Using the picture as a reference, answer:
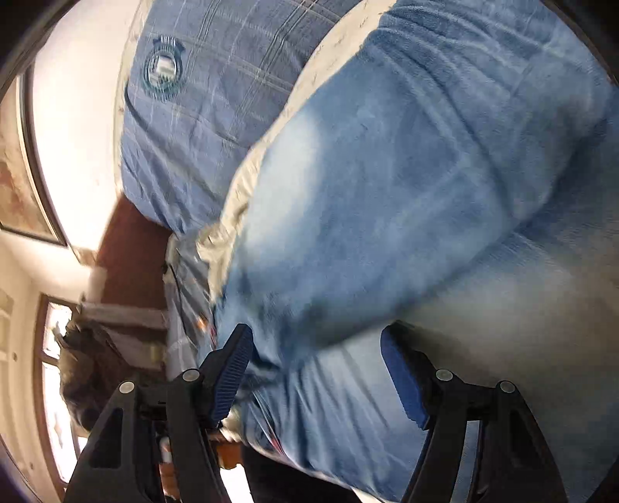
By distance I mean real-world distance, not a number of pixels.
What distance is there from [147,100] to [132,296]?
60.2 centimetres

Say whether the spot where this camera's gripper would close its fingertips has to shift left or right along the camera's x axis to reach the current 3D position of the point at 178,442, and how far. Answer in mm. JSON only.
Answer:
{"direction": "left", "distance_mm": 36}

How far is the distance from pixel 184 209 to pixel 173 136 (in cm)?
22.9

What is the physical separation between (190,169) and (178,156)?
4.9 cm

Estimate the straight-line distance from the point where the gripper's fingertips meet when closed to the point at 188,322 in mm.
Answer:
492

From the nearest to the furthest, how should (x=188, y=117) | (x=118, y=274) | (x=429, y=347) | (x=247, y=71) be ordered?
(x=429, y=347) → (x=247, y=71) → (x=188, y=117) → (x=118, y=274)

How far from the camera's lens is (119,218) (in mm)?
673

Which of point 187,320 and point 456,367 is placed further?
point 187,320

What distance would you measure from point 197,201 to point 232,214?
177 millimetres

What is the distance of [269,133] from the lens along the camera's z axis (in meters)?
0.381

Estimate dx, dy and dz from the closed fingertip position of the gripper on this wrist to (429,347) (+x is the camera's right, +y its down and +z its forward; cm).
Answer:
(5.3, 0.3, -3.1)

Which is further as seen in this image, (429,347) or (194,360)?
(194,360)

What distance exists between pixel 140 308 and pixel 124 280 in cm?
12.0

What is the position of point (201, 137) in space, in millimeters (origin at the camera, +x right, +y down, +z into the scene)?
(-247, -278, 427)

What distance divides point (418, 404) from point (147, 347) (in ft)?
2.683

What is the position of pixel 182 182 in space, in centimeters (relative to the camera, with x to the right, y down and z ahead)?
(-34.7, -21.5, 52.9)

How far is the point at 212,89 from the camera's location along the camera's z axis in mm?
342

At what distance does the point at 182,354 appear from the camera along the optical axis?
0.497 metres

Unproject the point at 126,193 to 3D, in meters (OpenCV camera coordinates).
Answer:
(-0.641, -0.240, 0.600)

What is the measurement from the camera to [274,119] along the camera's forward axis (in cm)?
38.3

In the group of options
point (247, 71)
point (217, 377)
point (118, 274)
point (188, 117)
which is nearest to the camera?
point (217, 377)

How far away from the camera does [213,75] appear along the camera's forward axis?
0.317 metres

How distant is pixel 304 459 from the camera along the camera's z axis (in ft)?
0.450

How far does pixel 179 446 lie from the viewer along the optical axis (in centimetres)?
3.9

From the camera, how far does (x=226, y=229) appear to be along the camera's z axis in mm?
536

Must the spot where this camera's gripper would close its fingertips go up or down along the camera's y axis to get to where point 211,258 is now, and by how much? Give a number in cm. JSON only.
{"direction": "up", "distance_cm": 5.0}

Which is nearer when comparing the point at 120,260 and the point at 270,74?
the point at 270,74
